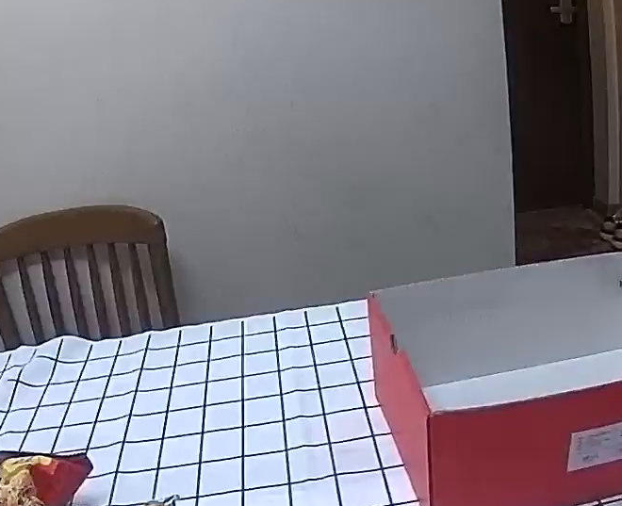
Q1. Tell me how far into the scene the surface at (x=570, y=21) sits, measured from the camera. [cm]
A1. 306cm.

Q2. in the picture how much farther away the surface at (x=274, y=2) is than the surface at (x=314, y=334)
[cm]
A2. 58cm.

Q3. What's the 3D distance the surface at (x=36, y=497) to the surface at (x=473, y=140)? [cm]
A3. 126cm.

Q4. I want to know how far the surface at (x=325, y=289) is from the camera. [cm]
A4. 158cm.

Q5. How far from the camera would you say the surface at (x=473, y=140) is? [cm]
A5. 152cm.

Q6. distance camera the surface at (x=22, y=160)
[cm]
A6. 139cm.

